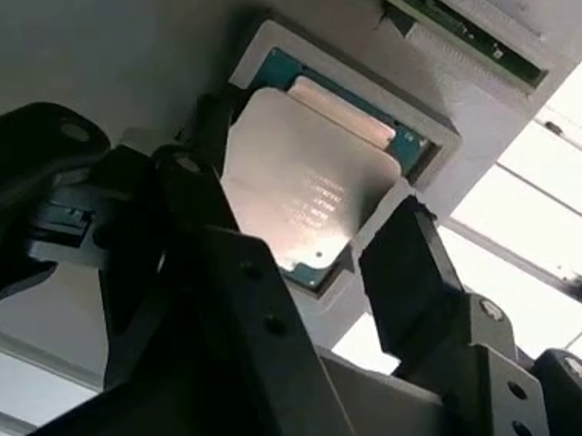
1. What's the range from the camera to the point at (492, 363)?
9.6 centimeters.
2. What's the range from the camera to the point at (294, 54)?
14.1 centimeters.
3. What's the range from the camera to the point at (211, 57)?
15.2 centimeters.
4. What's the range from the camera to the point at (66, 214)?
9.9 centimeters.
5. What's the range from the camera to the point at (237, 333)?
7.4 centimeters.
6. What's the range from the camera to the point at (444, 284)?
12.3 centimeters.
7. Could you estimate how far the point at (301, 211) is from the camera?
That's 15.7 centimeters.
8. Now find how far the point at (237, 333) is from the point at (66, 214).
About 4.2 centimeters apart.
